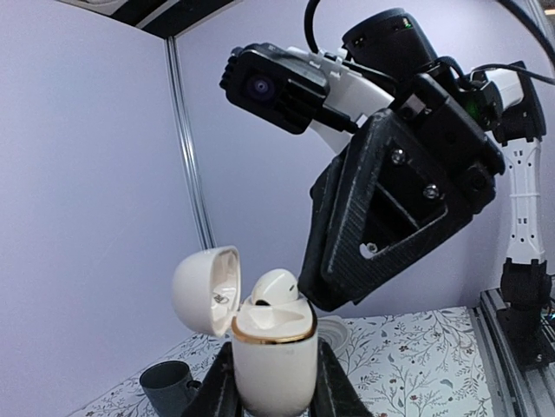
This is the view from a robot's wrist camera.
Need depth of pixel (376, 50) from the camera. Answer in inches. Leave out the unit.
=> 7
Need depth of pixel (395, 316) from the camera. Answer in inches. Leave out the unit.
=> 24
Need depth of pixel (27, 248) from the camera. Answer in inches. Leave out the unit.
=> 17
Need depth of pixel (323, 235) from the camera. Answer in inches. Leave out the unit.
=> 4
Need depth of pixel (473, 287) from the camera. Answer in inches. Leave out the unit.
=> 23
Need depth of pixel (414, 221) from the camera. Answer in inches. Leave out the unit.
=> 5
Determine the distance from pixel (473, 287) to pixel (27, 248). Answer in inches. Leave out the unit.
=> 38
